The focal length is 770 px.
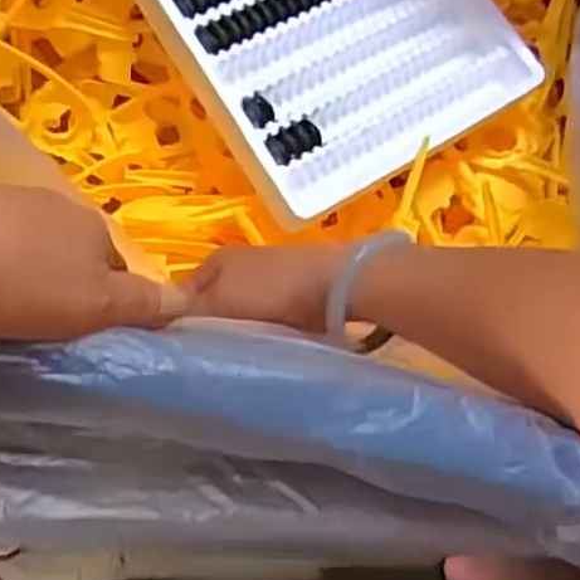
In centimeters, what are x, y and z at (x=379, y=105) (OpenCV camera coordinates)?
(6.9, -14.7, 62.5)

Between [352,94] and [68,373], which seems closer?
[68,373]

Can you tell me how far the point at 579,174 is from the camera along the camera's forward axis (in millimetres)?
592

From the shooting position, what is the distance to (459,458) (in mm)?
286

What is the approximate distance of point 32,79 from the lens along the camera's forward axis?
671 mm

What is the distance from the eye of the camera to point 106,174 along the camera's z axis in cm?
65.8

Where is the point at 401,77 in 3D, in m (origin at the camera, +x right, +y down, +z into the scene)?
(0.087, -0.171, 0.633)

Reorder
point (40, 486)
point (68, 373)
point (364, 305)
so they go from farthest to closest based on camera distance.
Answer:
point (364, 305) → point (40, 486) → point (68, 373)

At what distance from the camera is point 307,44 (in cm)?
61.2

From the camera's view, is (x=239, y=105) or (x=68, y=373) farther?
(x=239, y=105)

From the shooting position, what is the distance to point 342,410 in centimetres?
27.8

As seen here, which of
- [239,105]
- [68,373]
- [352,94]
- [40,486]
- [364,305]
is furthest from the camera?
[352,94]

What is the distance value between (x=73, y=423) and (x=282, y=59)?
15.80 inches

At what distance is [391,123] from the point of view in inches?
24.54

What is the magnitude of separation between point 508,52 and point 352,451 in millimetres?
464

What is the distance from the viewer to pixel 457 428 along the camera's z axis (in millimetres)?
287

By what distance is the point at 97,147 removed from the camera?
0.650 m

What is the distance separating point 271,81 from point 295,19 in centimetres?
5.7

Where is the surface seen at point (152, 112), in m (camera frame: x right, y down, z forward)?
(-0.121, -0.155, 0.664)

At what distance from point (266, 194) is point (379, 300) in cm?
20.3

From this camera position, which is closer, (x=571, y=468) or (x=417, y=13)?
(x=571, y=468)

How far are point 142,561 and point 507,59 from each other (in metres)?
0.529

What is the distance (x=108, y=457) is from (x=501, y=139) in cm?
49.3
